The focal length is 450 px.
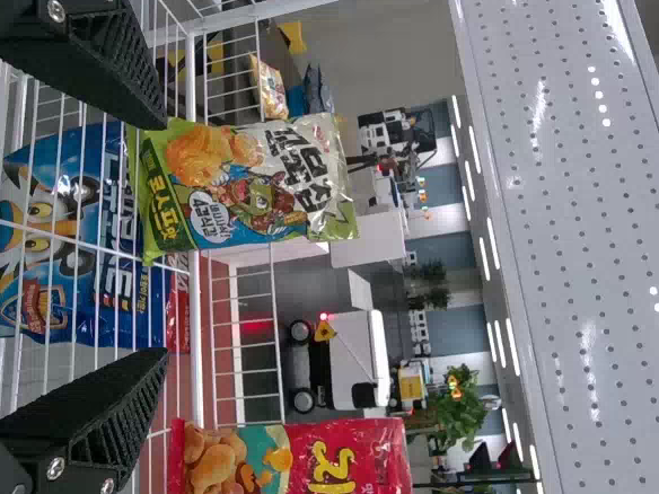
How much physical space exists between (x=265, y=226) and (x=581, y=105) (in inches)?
14.08

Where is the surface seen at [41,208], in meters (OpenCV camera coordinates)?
(-0.308, -0.042, 0.481)

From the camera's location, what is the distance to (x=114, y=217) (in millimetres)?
496

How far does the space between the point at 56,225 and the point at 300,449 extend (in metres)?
0.347

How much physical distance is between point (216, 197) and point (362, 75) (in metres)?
1.923

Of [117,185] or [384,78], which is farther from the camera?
[384,78]

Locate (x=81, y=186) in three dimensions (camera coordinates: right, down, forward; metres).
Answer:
(-0.272, -0.067, 0.494)

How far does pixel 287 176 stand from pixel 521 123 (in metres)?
0.259

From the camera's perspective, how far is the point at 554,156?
45.4 cm

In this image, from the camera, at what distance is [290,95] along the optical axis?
1.654 meters

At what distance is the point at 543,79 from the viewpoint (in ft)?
1.551

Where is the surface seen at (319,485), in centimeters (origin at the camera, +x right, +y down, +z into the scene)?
(-0.9, 22.2, 41.6)

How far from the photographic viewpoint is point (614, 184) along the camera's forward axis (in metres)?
0.436

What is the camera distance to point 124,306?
463mm

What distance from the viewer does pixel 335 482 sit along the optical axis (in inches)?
16.53

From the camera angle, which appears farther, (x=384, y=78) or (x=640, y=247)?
(x=384, y=78)

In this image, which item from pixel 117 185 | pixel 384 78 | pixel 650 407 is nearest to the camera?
pixel 650 407

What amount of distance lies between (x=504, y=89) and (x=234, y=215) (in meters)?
0.324

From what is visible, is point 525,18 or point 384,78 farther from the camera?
point 384,78

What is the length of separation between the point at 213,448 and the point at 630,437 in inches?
14.84

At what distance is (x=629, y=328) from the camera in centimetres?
40.6

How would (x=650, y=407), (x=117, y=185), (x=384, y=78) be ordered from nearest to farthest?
(x=650, y=407), (x=117, y=185), (x=384, y=78)

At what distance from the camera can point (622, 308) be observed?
1.347ft
